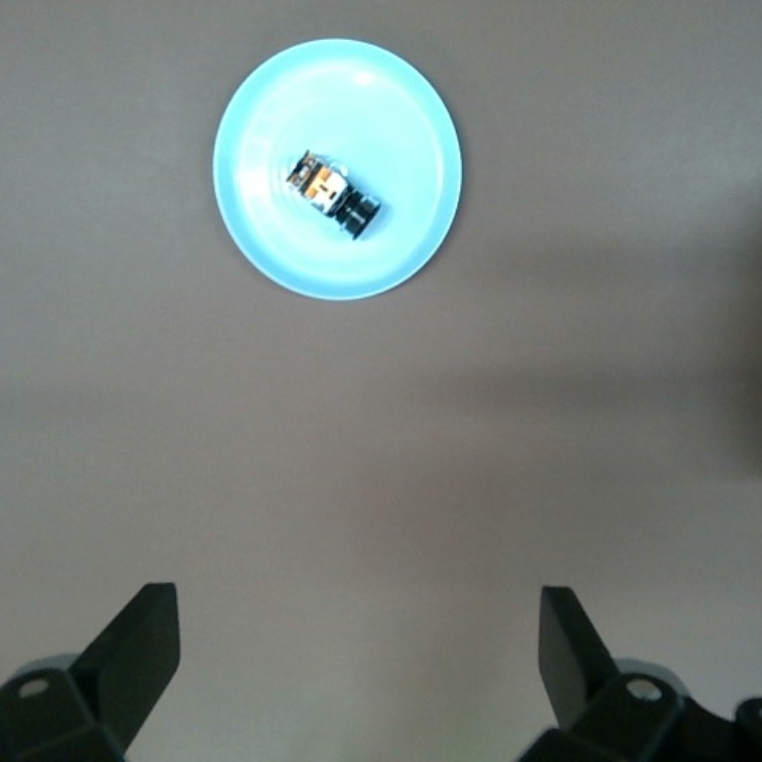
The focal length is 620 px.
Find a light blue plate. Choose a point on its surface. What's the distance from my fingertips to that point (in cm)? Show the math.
Where the fingertips would meet: at (358, 620), depth ≈ 16.4 cm
Light blue plate: at (345, 99), depth ≈ 45.3 cm
Ahead = object depth - fingertip depth = 45.3 - 16.4 = 28.9 cm
Right of the fingertips ≈ -2.8 cm
Down from the fingertips ≈ -27.6 cm
Straight-line distance = √(ahead² + right² + down²) = √(28.9² + (-2.8)² + (-27.6)²) = 40.1 cm
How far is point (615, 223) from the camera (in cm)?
48.0
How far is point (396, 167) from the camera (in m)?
0.467
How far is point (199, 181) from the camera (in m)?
0.477
